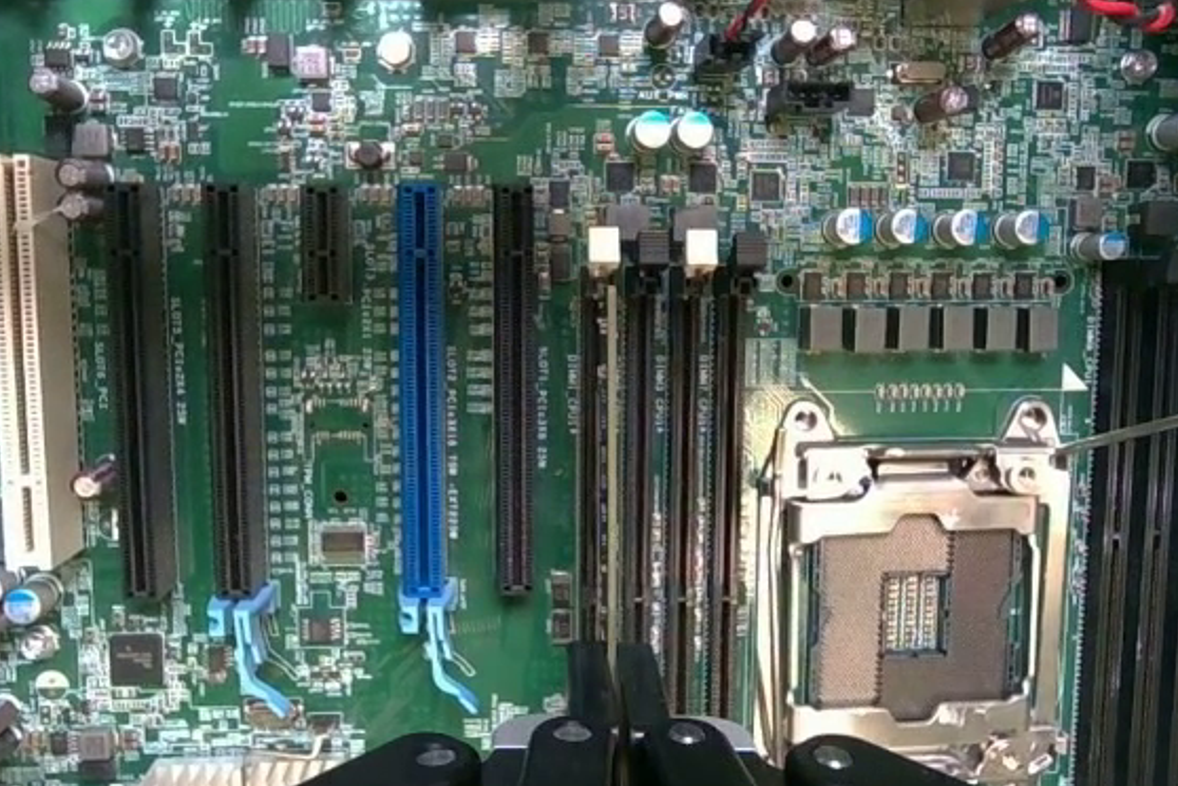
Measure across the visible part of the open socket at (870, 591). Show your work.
True size: about 7.7 cm
Endpoints: (760, 590), (1064, 595)
Apparent size = sqrt((1064 - 760)^2 + (595 - 590)^2) = 304 px
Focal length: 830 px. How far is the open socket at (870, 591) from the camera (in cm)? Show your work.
Depth = focal length * true size / apparent size = 830 * 7.7 / 304 = 21.0 cm
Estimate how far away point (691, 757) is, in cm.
10.5
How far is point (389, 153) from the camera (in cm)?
18.6
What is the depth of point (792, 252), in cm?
19.4
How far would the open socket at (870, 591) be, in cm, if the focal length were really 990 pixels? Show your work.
Depth = focal length * true size / apparent size = 990 * 7.7 / 304 = 25.1 cm
